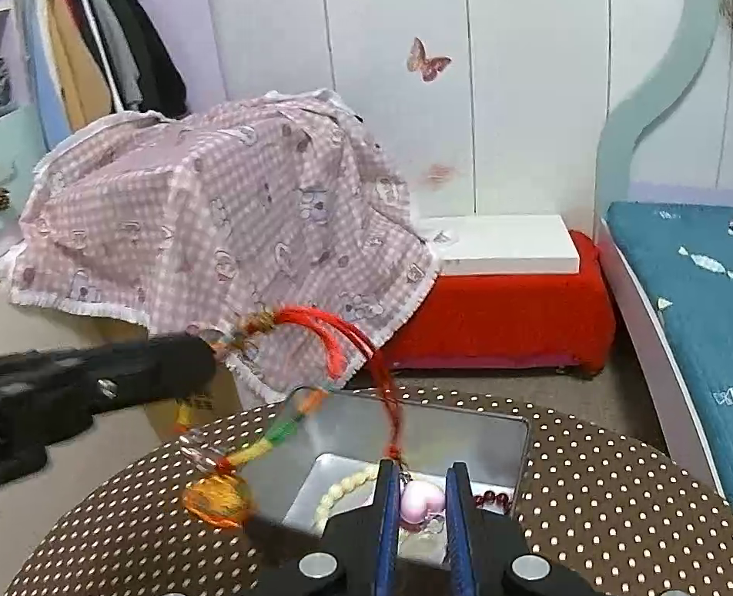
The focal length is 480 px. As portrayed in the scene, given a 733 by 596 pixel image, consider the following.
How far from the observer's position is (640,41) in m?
1.04

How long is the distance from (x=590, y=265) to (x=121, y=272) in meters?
1.14

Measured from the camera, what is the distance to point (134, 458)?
43.69 inches

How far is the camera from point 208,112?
116.2cm

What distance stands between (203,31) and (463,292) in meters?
1.09

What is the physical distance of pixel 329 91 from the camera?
1.20 metres

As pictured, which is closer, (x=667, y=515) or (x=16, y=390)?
(x=16, y=390)

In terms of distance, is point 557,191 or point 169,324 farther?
point 557,191

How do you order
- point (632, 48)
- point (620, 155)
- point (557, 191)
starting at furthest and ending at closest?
point (557, 191)
point (620, 155)
point (632, 48)

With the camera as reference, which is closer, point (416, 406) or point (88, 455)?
point (416, 406)

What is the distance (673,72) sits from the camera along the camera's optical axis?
3.422 feet

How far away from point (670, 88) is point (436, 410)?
1339 millimetres

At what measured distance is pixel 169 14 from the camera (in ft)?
3.84

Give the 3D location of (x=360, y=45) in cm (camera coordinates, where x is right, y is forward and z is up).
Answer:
(-3.4, 123.4, 73.0)

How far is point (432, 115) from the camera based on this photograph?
1.31 metres

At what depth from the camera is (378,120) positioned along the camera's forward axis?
4.432 ft

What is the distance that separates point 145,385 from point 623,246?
1.24 m

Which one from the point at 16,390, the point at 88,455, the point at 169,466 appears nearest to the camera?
the point at 16,390

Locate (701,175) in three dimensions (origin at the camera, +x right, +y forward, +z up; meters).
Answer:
(1.019, 1.179, 0.421)

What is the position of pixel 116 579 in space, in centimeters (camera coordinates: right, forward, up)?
(-17.8, 25.0, -18.2)

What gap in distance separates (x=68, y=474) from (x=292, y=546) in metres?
0.97

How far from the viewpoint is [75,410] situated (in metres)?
0.10

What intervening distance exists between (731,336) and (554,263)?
1.646 ft
